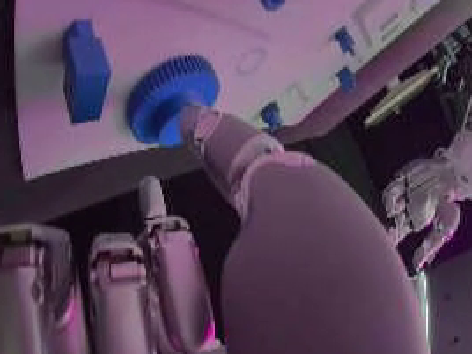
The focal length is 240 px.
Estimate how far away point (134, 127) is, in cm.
12.8
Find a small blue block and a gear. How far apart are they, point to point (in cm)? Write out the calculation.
Small blue block: pixel (87, 73), depth ≈ 6.6 cm
Gear: pixel (171, 101), depth ≈ 12.5 cm
Difference in the image plane ≈ 2.1 cm
Depth difference = 12.5 − 6.6 = 5.9 cm
Distance = √(difference in the image plane² + depth difference²) = √(2.1² + 5.9²) = 6.3 cm
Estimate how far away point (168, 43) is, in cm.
10.6
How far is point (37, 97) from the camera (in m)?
0.084
